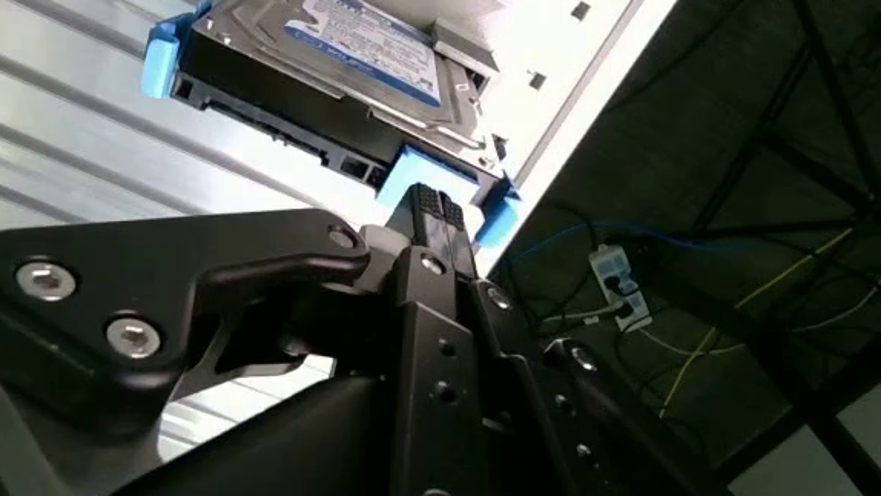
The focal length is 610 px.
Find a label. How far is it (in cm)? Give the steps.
Position in the image: (387, 51)
Edges: (304, 8), (437, 75)
Span in the image = √((437 − 304)² + (75 − 8)²) = 149 px
True span ≈ 5.7 cm
Distance from the camera = focal length × true span / span in the image = 610 × 5.7 / 149 = 23.3 cm
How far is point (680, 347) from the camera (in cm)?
141.6
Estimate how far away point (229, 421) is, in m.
0.466
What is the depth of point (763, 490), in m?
1.546
